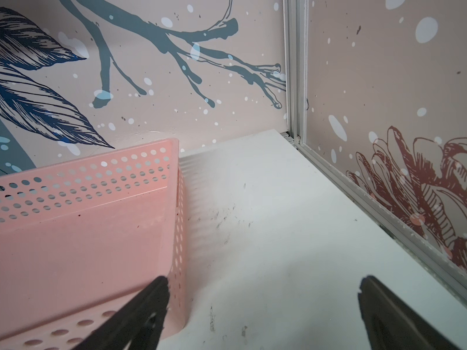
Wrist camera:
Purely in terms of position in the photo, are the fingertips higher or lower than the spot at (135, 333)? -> higher
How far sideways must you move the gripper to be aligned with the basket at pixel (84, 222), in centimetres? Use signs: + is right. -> -27.5
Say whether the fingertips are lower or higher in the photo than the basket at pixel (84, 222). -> lower
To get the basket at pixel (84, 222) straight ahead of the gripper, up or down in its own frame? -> down
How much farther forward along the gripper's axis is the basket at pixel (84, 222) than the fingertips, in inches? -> 6.8
